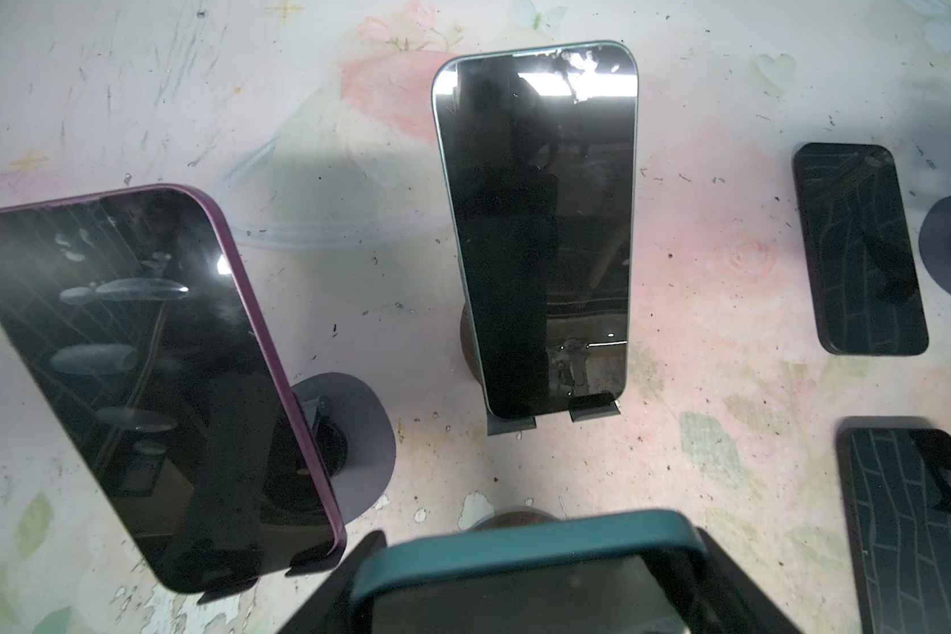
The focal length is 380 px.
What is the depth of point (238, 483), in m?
0.149
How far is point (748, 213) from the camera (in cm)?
27.8
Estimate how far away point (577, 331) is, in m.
0.177
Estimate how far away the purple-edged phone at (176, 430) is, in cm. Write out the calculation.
Physical span: about 14.8 cm
Endpoints: (81, 196), (240, 587)
Span in the image = sqrt((240 - 81)^2 + (587 - 196)^2) = 422 px
Distance = focal length * physical span / span in the image = 380 * 14.8 / 422 = 13.3 cm
